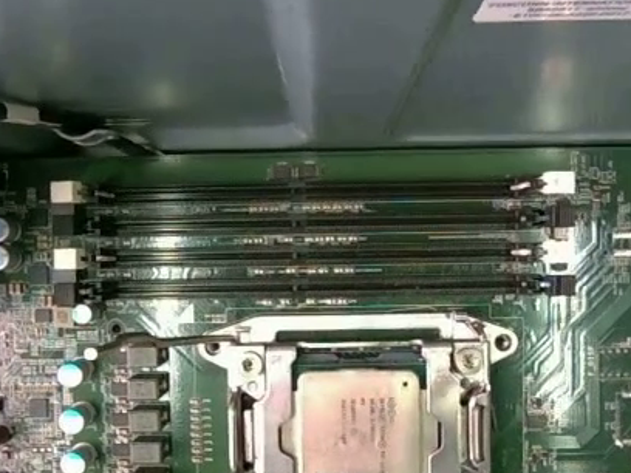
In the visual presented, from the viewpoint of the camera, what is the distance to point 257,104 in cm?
15.8

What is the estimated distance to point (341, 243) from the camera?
0.197 meters

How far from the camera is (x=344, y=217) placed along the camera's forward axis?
198 mm

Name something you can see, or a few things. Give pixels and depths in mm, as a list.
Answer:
- circuit board [625,399]: 196 mm
- cpu cover [469,432]: 191 mm

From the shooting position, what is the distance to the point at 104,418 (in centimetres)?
19.8

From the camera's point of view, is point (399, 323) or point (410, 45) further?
point (399, 323)

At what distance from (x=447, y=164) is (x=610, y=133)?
0.050 metres

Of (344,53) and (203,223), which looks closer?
(344,53)

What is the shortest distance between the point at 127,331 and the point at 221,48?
0.379 ft

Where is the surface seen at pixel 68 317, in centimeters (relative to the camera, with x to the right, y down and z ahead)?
(-8.0, 2.7, 19.7)

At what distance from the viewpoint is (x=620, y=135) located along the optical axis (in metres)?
0.192

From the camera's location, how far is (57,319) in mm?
198

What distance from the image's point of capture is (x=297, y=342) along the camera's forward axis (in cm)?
19.3

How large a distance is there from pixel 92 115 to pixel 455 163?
0.362 ft

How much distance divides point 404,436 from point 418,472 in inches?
0.48

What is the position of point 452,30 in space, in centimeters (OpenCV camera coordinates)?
(2.2, -3.4, 10.2)

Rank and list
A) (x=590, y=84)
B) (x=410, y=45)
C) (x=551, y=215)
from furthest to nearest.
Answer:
(x=551, y=215) → (x=590, y=84) → (x=410, y=45)

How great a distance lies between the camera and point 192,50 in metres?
0.116
